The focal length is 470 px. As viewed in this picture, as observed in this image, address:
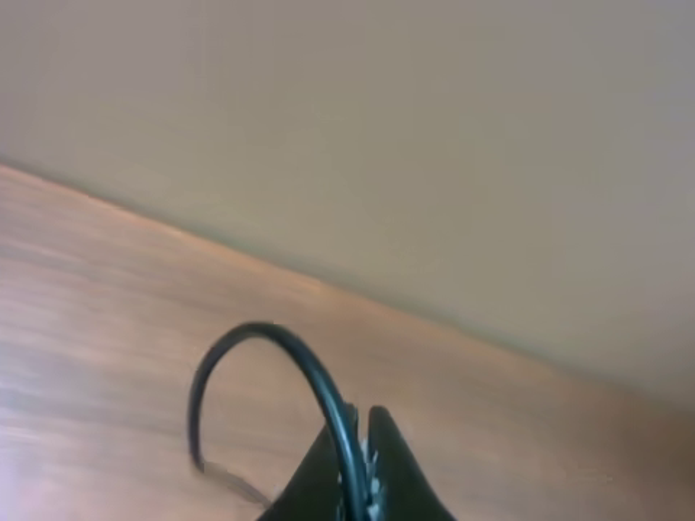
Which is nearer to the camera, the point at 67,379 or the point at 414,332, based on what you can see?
the point at 67,379

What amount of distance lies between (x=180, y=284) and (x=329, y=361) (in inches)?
7.45

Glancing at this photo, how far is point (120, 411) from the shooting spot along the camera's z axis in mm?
422

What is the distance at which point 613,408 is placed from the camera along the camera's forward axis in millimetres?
693

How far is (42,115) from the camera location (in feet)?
1.62

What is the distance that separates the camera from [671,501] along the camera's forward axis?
61.9cm

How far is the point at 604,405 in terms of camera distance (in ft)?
2.27

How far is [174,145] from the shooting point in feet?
1.64

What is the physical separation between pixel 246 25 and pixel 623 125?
0.35 meters

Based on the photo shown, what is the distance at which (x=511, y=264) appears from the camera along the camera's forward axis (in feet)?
1.84

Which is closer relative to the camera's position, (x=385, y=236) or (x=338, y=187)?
(x=338, y=187)

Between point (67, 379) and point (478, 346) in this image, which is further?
point (478, 346)

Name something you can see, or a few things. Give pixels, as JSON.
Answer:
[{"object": "cable", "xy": [298, 350]}]

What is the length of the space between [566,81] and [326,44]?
0.691 feet

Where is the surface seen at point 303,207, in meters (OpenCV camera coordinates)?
(-0.050, -0.060, 0.538)

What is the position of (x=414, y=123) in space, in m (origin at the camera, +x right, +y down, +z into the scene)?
(0.065, -0.131, 0.446)

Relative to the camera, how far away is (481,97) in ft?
1.37

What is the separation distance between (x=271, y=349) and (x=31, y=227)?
0.927ft
